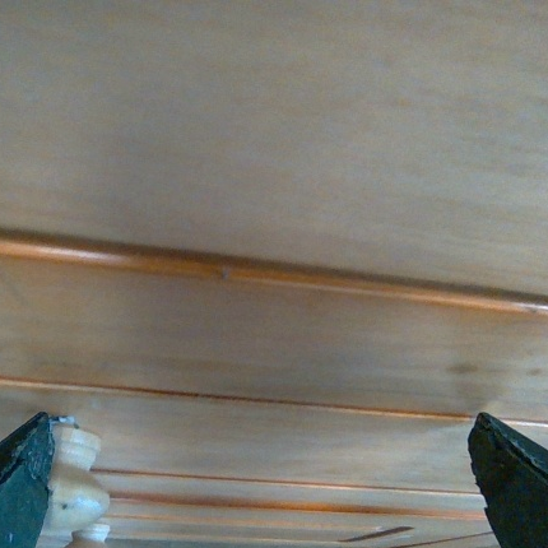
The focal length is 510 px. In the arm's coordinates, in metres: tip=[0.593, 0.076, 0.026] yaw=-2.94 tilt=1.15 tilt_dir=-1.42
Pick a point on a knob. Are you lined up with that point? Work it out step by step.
Knob: at (77, 495)
Spot straight below the gripper: (250, 426)
Gap right in the picture ≈ -0.034 m
Gap up in the picture ≈ -0.010 m
Picture right, in the arm's axes = (cos(yaw), sin(yaw)) = (cos(-2.94), sin(-2.94)) = (-0.980, -0.200)
Picture up, in the arm's axes = (-sin(yaw), cos(yaw)) = (0.200, -0.980)
Move = gap right × picture right + gap up × picture up = -0.034 × (-0.980, -0.200) + (-0.010) × (0.200, -0.980) = (0.031, 0.017) m
Goal = tip + move = (0.593, 0.076) + (0.031, 0.017) = (0.624, 0.093) m
Distance to move = √(0.031² + 0.017²) = 0.035 m
Lined up (within 0.02 m)? 0.035 ≥ 0.02, so no
